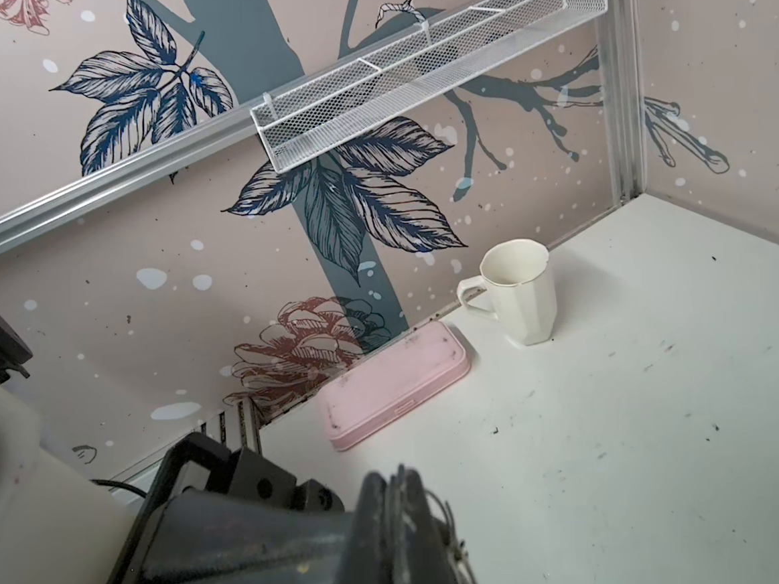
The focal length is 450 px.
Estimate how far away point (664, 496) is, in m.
0.407
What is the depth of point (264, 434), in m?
0.629
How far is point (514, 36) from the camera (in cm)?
58.1
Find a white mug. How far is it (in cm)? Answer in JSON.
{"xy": [525, 266], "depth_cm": 57.4}
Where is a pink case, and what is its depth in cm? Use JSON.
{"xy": [364, 400], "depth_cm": 57.7}
